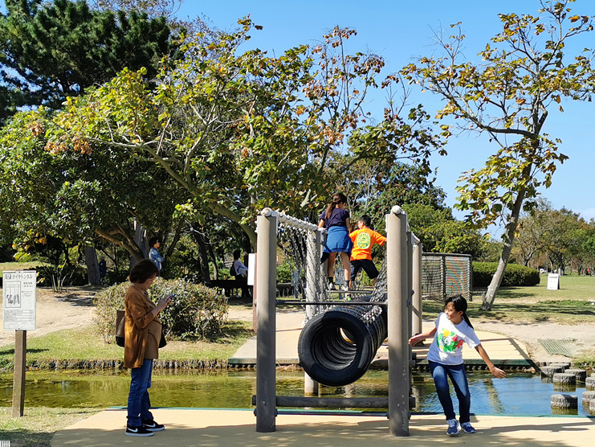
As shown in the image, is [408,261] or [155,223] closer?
[408,261]

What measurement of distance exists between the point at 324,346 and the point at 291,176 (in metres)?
11.5

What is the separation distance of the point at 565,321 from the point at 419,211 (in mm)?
18772

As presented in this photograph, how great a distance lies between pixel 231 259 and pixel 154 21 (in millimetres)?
35694

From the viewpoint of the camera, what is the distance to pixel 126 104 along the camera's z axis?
18510 millimetres

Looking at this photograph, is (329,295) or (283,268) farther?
(283,268)

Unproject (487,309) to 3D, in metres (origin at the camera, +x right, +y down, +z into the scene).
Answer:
(5.06, 2.27, 20.75)

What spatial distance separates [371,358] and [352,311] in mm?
519

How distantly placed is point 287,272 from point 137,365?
89.1ft

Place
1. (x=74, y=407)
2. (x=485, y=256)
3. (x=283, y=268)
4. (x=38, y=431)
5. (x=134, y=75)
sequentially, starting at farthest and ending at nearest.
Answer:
(x=485, y=256)
(x=283, y=268)
(x=134, y=75)
(x=74, y=407)
(x=38, y=431)

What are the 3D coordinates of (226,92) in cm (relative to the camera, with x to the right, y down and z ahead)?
(-173, -320, 1898)

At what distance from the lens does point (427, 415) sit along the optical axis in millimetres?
8153

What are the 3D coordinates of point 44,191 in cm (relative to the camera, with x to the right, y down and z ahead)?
(-694, -87, 2112)

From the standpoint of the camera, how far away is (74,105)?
20079mm

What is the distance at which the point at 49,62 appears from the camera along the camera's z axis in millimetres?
27641

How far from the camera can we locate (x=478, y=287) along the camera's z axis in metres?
40.5

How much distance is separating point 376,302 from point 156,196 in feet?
51.6

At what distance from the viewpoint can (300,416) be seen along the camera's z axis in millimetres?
8168

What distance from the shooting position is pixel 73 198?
20628 mm

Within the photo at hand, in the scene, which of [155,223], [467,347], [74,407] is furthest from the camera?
[155,223]

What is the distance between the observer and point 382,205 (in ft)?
109

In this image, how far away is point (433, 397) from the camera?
420 inches

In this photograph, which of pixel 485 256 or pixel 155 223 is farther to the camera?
pixel 485 256
